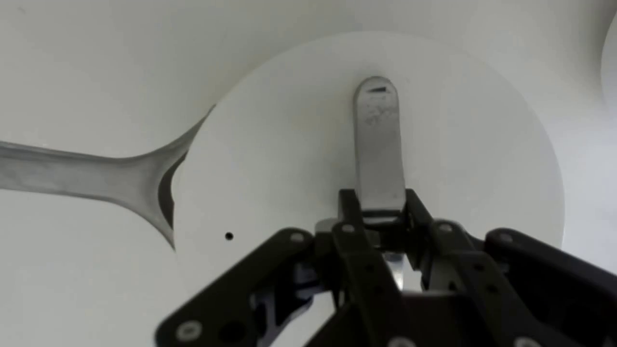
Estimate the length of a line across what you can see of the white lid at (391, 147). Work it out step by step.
True size: about 18.2 cm
Edges: (178, 176), (543, 127)
Size in pixels = sqrt((543 - 178)^2 + (176 - 127)^2) = 368 px
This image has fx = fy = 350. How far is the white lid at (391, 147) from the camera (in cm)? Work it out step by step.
Depth = focal length * true size / size in pixels = 350 * 18.2 / 368 = 17.3 cm
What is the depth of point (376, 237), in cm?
15.1
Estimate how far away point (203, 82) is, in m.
0.29
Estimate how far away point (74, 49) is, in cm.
28.6
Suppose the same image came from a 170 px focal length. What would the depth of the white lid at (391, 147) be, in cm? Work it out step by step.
Depth = focal length * true size / size in pixels = 170 * 18.2 / 368 = 8.4 cm
